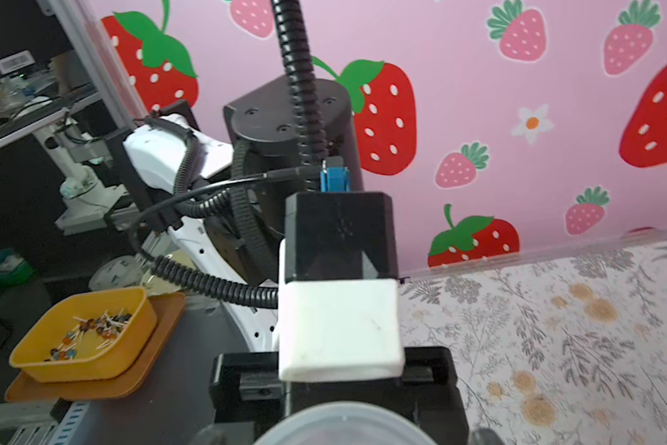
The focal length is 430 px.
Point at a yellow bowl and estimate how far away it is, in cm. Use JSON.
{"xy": [94, 363], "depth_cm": 72.7}
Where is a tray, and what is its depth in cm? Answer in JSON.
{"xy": [25, 388], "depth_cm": 80.0}
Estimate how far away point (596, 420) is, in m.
0.51
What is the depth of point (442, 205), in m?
0.77
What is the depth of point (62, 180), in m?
1.26
